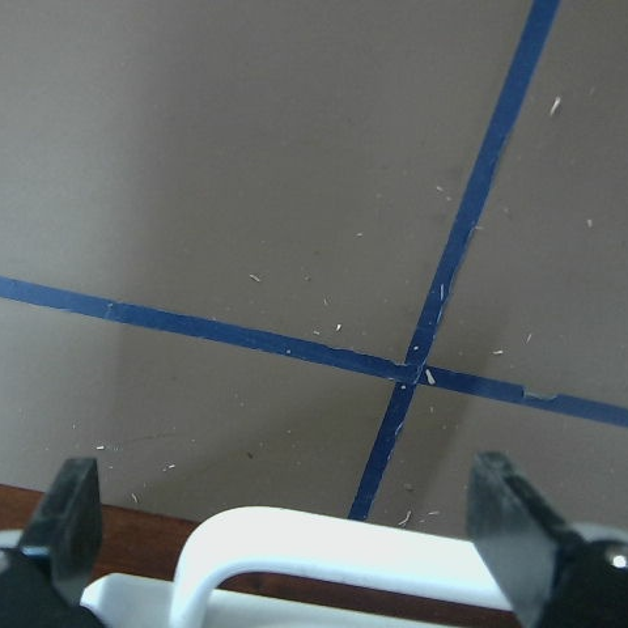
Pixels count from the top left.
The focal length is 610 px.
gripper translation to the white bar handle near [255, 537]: 0.007 meters to the left; 0.020 meters down; 0.003 meters back
